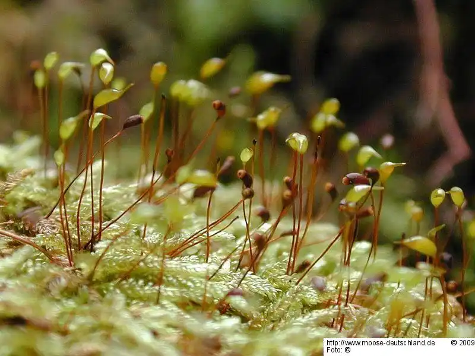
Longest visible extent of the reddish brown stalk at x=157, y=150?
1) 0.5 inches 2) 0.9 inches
1) 0.5 inches
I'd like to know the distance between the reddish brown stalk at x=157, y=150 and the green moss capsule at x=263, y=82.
0.4 inches
